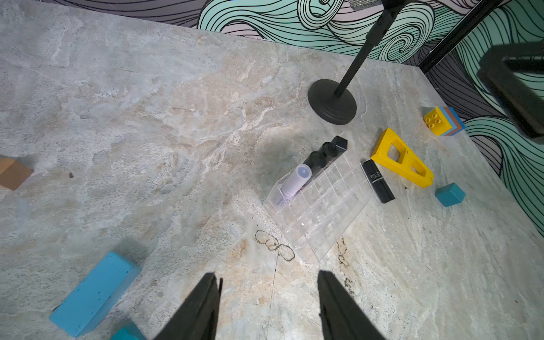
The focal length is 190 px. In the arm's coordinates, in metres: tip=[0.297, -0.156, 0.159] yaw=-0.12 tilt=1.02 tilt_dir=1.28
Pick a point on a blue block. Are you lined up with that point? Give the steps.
Blue block: pixel (80, 313)
Spot straight below the gripper: (234, 287)
Gap right in the picture ≈ -0.131 m
Gap up in the picture ≈ -0.019 m
Picture right, in the arm's axes = (cos(yaw), sin(yaw)) = (cos(-0.12), sin(-0.12)) = (0.993, -0.120)
Picture up, in the arm's axes = (-sin(yaw), cos(yaw)) = (0.120, 0.993)
Move = gap right · picture right + gap up · picture up = -0.131 · (0.993, -0.120) + (-0.019) · (0.120, 0.993) = (-0.132, -0.003) m
Target = tip + move = (0.297, -0.156) + (-0.132, -0.003) = (0.165, -0.159) m
Length of the move = √((-0.132)² + (-0.003)²) = 0.132 m
Lined up (within 0.02 m)? 0.132 ≥ 0.02, so no
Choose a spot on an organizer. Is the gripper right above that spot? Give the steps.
Organizer: pixel (314, 217)
Spot straight below the gripper: (234, 287)
Gap right in the picture ≈ 0.112 m
Gap up in the picture ≈ 0.084 m
Picture right, in the arm's axes = (cos(yaw), sin(yaw)) = (cos(-0.12), sin(-0.12)) = (0.993, -0.120)
Picture up, in the arm's axes = (-sin(yaw), cos(yaw)) = (0.120, 0.993)
Move = gap right · picture right + gap up · picture up = 0.112 · (0.993, -0.120) + 0.084 · (0.120, 0.993) = (0.121, 0.070) m
Target = tip + move = (0.297, -0.156) + (0.121, 0.070) = (0.418, -0.086) m
Length of the move = √(0.121² + 0.070²) = 0.140 m
Lined up (within 0.02 m)? 0.140 ≥ 0.02, so no
